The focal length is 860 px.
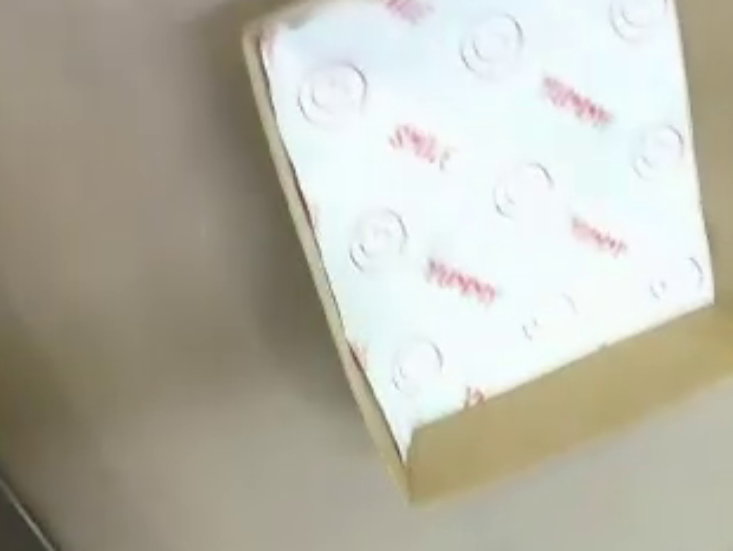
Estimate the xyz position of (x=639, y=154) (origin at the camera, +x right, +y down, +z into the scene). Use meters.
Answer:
(0.081, -0.037, 0.244)

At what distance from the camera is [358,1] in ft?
0.664

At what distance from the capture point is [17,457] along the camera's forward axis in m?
0.239

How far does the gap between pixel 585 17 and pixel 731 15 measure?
0.041m

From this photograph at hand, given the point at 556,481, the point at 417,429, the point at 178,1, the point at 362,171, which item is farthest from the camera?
the point at 556,481

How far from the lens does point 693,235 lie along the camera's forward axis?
10.25 inches

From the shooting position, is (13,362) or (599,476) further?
(599,476)

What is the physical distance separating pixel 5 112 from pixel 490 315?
0.488 feet

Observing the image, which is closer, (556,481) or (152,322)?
(152,322)

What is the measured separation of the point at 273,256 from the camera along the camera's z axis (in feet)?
0.762

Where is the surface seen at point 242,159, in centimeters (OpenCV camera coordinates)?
(-3.2, -3.0, 21.9)

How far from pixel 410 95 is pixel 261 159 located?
0.042 meters

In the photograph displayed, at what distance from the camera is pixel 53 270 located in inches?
8.61

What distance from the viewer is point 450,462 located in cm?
24.8

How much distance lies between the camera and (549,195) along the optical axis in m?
0.242

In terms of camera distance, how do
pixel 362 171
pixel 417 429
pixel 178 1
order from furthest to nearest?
pixel 417 429 → pixel 362 171 → pixel 178 1

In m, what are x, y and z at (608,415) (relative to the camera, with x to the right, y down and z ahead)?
(0.074, 0.042, 0.252)

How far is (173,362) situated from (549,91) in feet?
0.426

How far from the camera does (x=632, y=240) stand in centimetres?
25.5

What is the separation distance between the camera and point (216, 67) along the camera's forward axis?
0.681 feet

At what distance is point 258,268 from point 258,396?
41 mm

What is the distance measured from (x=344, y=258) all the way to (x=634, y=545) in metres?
0.179

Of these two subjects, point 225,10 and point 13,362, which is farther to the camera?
point 13,362
